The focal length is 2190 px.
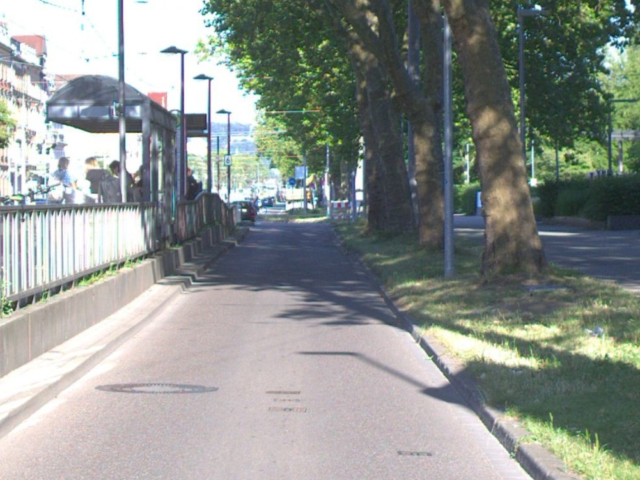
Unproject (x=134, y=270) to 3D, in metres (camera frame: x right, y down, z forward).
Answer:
(-2.49, 0.40, 29.33)

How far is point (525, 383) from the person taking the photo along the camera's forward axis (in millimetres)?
17313

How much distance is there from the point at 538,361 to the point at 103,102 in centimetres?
1961

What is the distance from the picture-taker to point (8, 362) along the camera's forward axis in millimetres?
17164

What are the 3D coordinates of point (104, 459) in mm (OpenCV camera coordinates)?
(-1303, 1321, 13251)

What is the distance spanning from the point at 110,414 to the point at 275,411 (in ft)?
4.28

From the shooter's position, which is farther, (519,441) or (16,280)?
(16,280)

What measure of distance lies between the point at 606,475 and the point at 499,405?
4.71 m

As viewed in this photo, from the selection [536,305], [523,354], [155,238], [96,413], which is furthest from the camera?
[155,238]

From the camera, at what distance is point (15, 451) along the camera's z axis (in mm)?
13582

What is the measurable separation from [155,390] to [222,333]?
25.2 ft

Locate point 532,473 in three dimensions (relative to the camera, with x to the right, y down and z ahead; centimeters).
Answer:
(128, 139, 1318)

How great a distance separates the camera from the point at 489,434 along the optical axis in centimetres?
1530

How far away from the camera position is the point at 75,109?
3867 centimetres

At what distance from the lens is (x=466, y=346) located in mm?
22633

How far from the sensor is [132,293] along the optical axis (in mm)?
28213

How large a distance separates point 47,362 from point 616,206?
4916 cm

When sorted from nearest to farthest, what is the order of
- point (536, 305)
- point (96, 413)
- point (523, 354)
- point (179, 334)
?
point (96, 413) → point (523, 354) → point (179, 334) → point (536, 305)

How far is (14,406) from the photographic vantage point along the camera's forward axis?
49.9 ft

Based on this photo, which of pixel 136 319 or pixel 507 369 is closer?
pixel 507 369

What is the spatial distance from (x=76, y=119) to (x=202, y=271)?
3.60 meters

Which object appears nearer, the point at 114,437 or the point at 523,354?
the point at 114,437

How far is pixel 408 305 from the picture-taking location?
3276 cm
